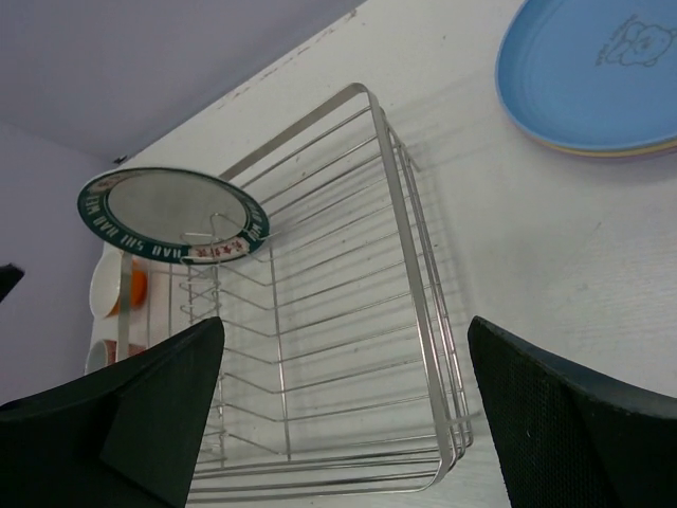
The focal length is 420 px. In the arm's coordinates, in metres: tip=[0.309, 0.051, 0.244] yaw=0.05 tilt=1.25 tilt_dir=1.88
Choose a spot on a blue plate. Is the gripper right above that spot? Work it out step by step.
Blue plate: pixel (586, 68)
Where the gripper would land: (527, 349)
Offset right in the image ≈ 0.077 m
Offset up in the image ≈ 0.213 m
Image right, in the arm's axes = (cos(yaw), sin(yaw)) = (cos(0.05), sin(0.05)) = (0.999, 0.050)
Image up, in the arm's axes = (-sin(yaw), cos(yaw)) = (-0.050, 0.999)
Move = offset right × image right + offset up × image up = 0.077 × (0.999, 0.050) + 0.213 × (-0.050, 0.999) = (0.066, 0.217) m
Goal = tip + move = (0.309, 0.051) + (0.066, 0.217) = (0.375, 0.268) m
Length of the move = √(0.066² + 0.217²) = 0.227 m
Lined up (within 0.02 m)? 0.227 ≥ 0.02, so no
